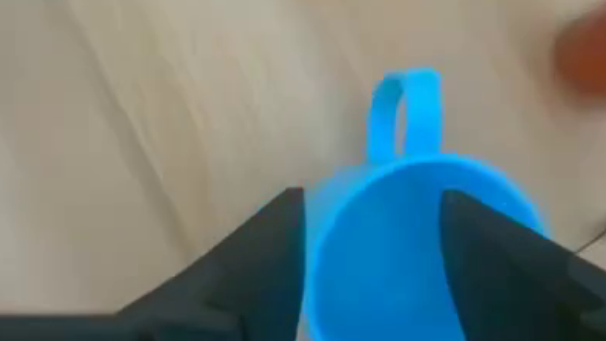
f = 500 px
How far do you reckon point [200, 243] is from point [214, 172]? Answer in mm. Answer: 35 mm.
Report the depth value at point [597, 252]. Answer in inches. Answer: 11.5 in.
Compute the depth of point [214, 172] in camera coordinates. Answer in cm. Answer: 24.6 cm.
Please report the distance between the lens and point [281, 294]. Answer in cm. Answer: 8.0 cm.
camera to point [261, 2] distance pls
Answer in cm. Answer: 24.3 cm.
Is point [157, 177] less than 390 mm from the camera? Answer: Yes.
